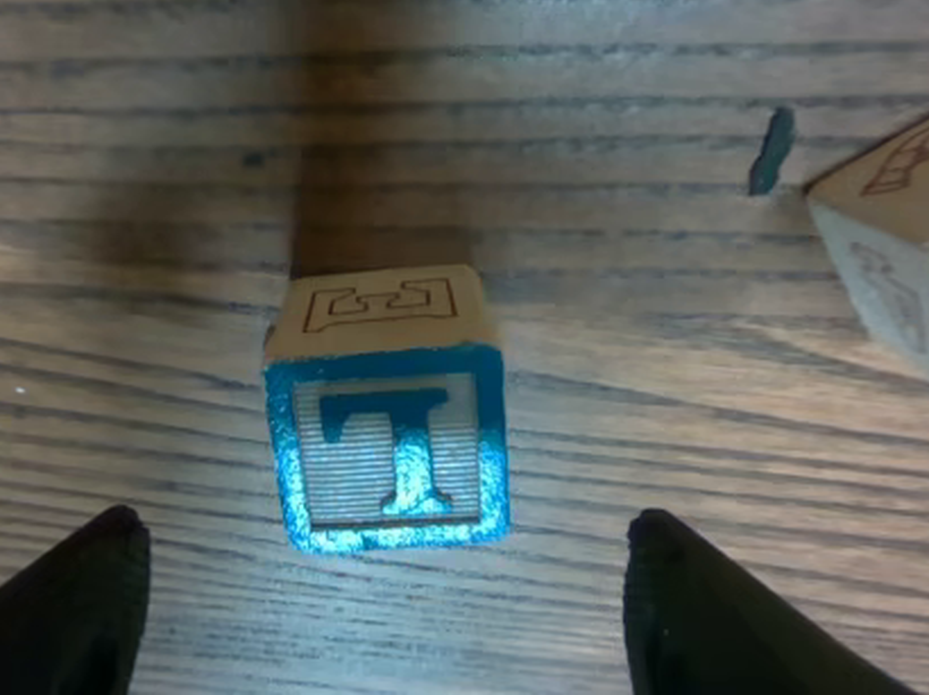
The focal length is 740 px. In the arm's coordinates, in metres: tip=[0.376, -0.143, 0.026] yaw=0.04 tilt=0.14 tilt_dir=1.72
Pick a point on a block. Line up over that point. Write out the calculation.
Block: pixel (381, 354)
Spot straight below the gripper: (371, 535)
Gap right in the image ~ 0.002 m
Gap up in the image ~ 0.026 m
Image right, in the arm's axes = (cos(yaw), sin(yaw)) = (cos(0.04), sin(0.04)) = (0.999, 0.040)
Image up, in the arm's axes = (-sin(yaw), cos(yaw)) = (-0.040, 0.999)
Move = gap right * image right + gap up * image up = 0.002 * (0.999, 0.040) + 0.026 * (-0.040, 0.999) = (0.001, 0.026) m
Goal = tip + move = (0.376, -0.143) + (0.001, 0.026) = (0.377, -0.117) m
Distance to move = sqrt(0.001**2 + 0.026**2) = 0.026 m
Lined up already (within 0.02 m)? 0.026 >= 0.02, so no
